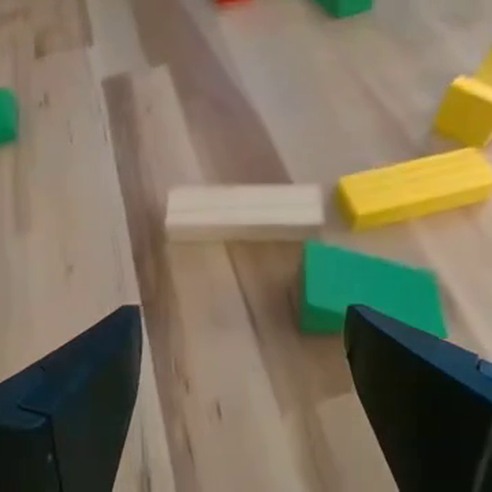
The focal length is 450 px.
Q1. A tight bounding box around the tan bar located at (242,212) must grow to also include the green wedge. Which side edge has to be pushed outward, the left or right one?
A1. Right

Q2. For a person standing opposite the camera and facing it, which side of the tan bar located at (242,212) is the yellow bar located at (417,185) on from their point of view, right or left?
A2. Left

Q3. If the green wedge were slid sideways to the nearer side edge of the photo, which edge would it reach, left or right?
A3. Right

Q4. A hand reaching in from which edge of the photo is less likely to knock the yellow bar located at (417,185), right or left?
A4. Left

